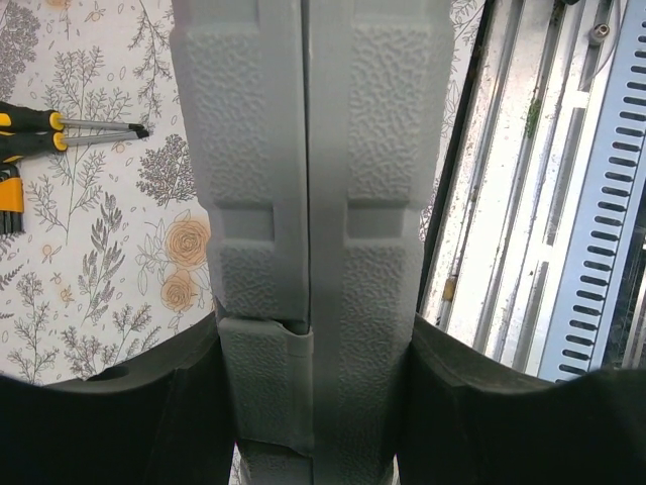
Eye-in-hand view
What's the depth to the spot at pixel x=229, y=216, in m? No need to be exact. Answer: 0.07 m.
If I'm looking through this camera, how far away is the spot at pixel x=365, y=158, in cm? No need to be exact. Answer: 7 cm.
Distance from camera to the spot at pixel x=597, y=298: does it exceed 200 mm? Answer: Yes.
